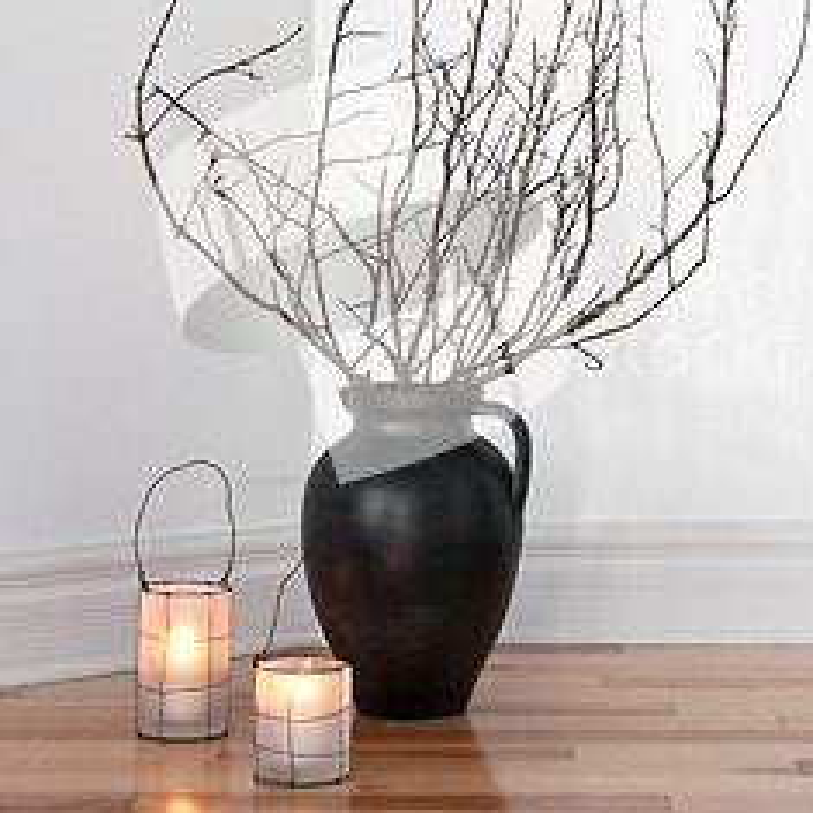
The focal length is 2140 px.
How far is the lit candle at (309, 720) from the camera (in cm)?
260.5
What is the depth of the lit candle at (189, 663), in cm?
286.5
